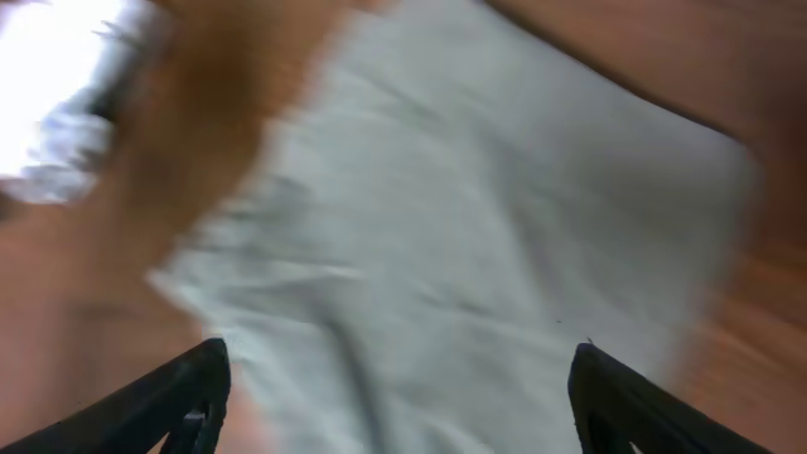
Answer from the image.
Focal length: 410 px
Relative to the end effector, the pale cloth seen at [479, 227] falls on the right.
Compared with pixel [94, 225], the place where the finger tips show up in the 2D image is lower.
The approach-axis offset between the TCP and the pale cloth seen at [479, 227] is 17.5 centimeters.
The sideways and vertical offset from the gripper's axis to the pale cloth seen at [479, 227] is 5.2 centimeters right and 4.3 centimeters down.
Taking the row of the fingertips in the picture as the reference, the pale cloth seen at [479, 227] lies above it.
